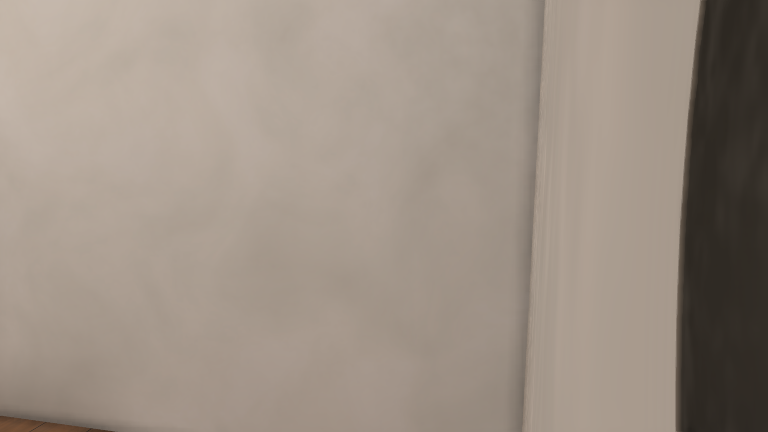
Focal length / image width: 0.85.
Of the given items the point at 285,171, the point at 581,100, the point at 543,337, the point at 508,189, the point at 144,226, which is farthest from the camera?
the point at 144,226

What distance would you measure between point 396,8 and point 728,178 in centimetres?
116.0

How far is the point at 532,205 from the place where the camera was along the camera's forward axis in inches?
55.60

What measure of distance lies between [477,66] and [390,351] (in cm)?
67.2

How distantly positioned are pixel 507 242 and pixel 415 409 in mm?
449

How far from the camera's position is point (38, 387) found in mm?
1763

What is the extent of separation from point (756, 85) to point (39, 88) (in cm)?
170.9

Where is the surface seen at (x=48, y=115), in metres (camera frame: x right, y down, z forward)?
(-0.844, -0.253, 1.652)

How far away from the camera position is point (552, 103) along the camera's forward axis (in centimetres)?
18.1

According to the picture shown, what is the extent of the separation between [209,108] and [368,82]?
0.392 metres

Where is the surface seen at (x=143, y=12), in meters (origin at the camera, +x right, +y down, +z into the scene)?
(-0.571, -0.483, 1.559)

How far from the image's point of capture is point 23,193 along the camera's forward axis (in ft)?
5.568

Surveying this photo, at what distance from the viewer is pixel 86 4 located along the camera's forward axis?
1.590 m

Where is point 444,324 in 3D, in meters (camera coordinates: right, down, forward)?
(0.137, 0.246, 1.489)

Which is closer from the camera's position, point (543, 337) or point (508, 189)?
point (543, 337)

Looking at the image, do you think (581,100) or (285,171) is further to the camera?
(285,171)

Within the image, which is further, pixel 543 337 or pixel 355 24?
pixel 355 24

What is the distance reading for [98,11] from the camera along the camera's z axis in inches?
62.42

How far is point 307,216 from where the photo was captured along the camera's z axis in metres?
1.530

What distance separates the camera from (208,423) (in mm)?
1659

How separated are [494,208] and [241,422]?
32.46 inches

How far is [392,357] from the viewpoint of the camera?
5.008 ft

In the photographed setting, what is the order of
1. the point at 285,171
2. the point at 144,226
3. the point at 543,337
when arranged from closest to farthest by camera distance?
the point at 543,337
the point at 285,171
the point at 144,226
